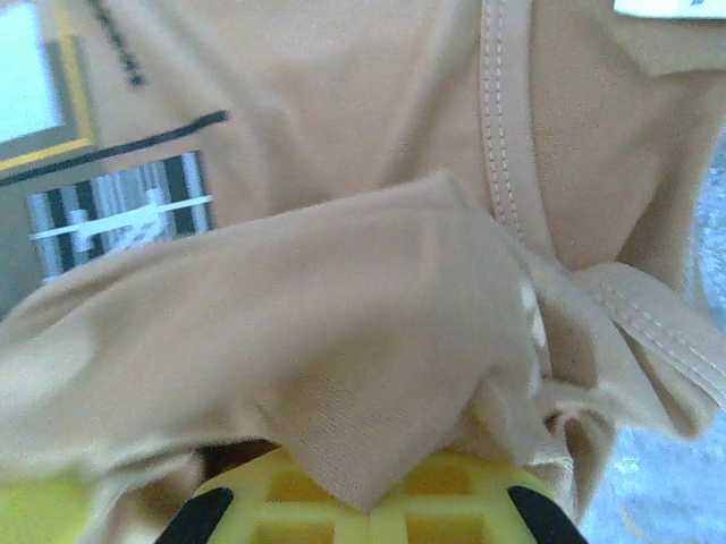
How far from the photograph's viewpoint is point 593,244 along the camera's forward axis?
119mm

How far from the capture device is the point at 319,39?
0.428ft

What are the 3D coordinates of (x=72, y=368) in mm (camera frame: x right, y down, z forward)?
(-53, 18, 80)

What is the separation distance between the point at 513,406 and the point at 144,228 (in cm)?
13.1

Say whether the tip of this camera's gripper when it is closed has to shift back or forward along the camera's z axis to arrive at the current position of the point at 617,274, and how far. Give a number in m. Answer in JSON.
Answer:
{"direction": "forward", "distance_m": 0.022}

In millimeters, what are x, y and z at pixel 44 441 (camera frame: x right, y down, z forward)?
(-50, 27, 69)

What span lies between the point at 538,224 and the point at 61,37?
0.557 feet

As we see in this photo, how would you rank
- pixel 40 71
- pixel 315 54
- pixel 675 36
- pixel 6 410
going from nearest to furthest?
pixel 6 410, pixel 675 36, pixel 315 54, pixel 40 71

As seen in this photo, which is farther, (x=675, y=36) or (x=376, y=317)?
(x=675, y=36)

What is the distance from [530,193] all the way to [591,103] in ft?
0.090

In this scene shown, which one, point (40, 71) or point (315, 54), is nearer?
point (315, 54)

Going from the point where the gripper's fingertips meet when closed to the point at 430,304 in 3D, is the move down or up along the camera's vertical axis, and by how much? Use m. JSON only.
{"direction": "up", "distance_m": 0.030}

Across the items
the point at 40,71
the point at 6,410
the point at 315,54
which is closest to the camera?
the point at 6,410

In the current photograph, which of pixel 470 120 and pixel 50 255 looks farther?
pixel 50 255

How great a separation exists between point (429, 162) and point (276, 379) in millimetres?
78

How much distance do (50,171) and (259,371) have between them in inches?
5.44

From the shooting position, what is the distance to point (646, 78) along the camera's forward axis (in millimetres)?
112

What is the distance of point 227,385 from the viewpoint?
0.074m

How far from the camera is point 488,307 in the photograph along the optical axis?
0.273 ft

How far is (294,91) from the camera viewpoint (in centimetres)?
13.4

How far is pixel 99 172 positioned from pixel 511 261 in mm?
140

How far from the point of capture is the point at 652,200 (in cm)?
11.5

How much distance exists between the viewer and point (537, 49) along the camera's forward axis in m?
0.117

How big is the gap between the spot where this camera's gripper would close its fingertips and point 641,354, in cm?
7.1

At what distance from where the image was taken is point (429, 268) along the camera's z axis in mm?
83

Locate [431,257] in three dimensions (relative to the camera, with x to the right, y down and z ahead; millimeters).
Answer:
(13, -3, 85)

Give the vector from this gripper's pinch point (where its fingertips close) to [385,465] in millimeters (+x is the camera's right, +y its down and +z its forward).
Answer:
(2, -7, -28)
